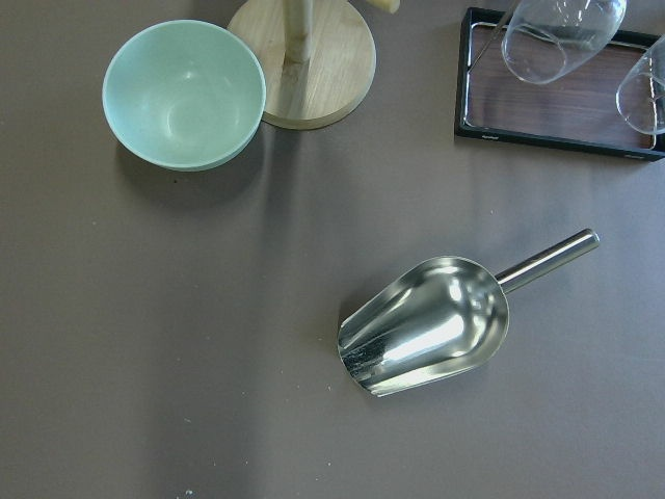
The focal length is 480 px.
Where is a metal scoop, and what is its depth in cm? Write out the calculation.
Location: (434, 324)
Edges: (456, 257), (489, 357)
Size in the image = √((489 - 456)² + (357 - 257)²) = 105 px
Actual size ≈ 8.8 cm
Distance from the camera = focal length × actual size / size in the image = 480 × 8.8 / 105 = 40.2 cm
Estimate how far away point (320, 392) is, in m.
0.426
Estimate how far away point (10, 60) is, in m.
0.457
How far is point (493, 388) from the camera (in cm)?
43.8
